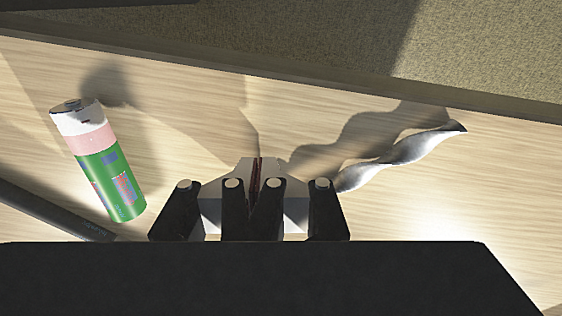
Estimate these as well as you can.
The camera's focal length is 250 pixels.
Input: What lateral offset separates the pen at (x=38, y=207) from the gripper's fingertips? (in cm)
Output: Left 10 centimeters
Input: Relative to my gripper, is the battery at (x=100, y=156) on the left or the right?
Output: Left
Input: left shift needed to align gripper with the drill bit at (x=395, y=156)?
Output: No
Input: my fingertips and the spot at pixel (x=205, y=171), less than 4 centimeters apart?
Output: Yes
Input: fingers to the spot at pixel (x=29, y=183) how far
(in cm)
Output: 11 centimeters
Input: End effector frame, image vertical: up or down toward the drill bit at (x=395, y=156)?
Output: Up
